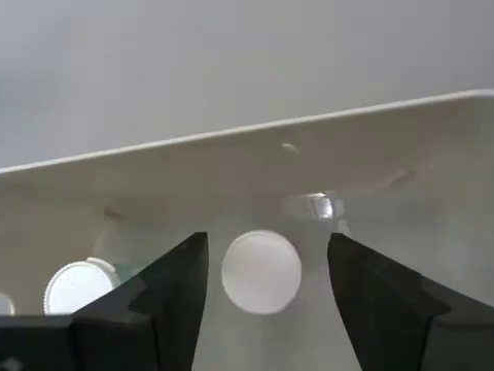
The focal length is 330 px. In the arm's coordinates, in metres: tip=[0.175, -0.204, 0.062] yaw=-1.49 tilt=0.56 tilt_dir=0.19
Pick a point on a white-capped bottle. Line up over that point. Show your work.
White-capped bottle: at (260, 272)
Going straight down, the gripper lands at: (269, 246)
Offset right in the picture ≈ -0.004 m
Offset up in the picture ≈ -0.009 m
Picture right, in the arm's axes = (cos(yaw), sin(yaw)) = (cos(-1.49), sin(-1.49)) = (0.081, -0.997)
Picture up, in the arm's axes = (-sin(yaw), cos(yaw)) = (0.997, 0.081)
Move = offset right × picture right + offset up × picture up = -0.004 × (0.081, -0.997) + (-0.009) × (0.997, 0.081) = (-0.009, 0.003) m
Target = tip + move = (0.175, -0.204) + (-0.009, 0.003) = (0.166, -0.201) m
Length of the move = √((-0.009)² + 0.003²) = 0.009 m
Lined up to begin with (within 0.02 m)? 0.009 < 0.02, so yes
